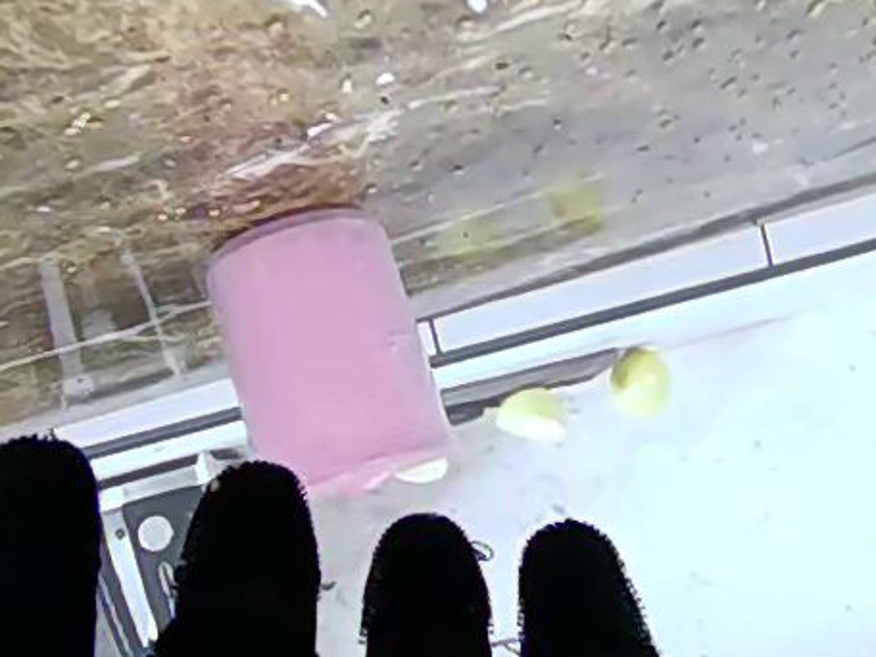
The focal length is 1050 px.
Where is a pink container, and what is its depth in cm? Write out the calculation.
Position in the image: (308, 294)
Edge pixels: (236, 383), (415, 325)
Size in pixels = √((415 − 236)² + (383 − 325)²) = 188 px
Actual size ≈ 5.6 cm
Distance from the camera = focal length × actual size ÷ size in pixels = 1050 × 5.6 ÷ 188 = 31.3 cm
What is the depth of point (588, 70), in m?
0.27
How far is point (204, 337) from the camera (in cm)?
44.5
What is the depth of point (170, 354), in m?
0.46
